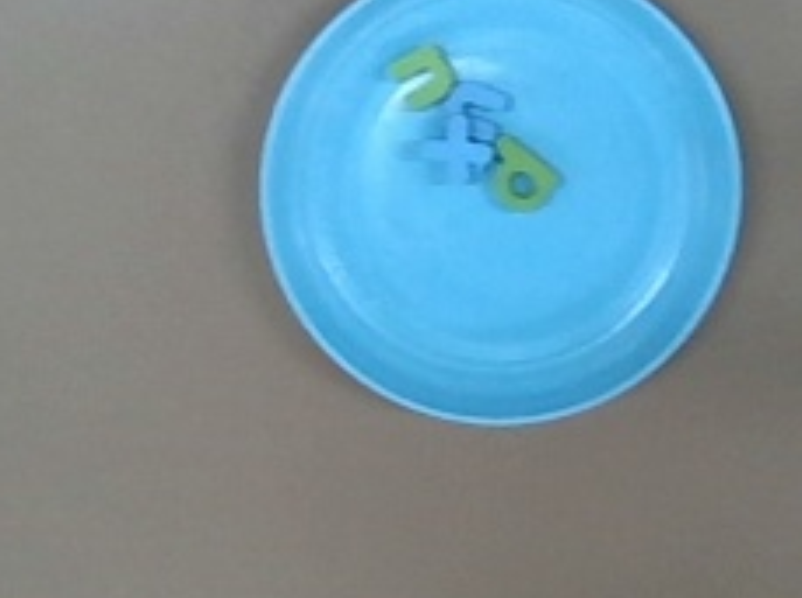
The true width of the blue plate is 200 mm.
